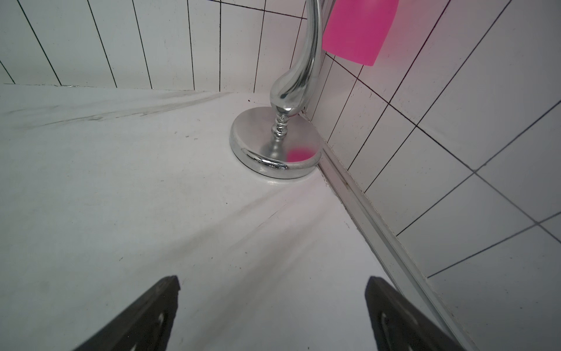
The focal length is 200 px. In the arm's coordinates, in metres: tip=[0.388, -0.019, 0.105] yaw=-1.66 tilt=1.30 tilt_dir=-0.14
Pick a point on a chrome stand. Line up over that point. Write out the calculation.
Chrome stand: pixel (273, 152)
Where the gripper would land: (254, 333)
Offset right in the picture: about 0.009 m
Offset up in the picture: about 0.191 m
Picture right, in the arm's axes = (cos(yaw), sin(yaw)) = (cos(-1.66), sin(-1.66)) = (-0.089, -0.996)
Picture up, in the arm's axes = (-sin(yaw), cos(yaw)) = (0.996, -0.089)
Move = offset right * picture right + offset up * picture up = 0.009 * (-0.089, -0.996) + 0.191 * (0.996, -0.089) = (0.189, -0.026) m
Goal = tip + move = (0.388, -0.019) + (0.189, -0.026) = (0.577, -0.045) m
Distance to move = sqrt(0.189^2 + (-0.026)^2) = 0.191 m
Lined up before moving (within 0.02 m)? 0.191 >= 0.02, so no
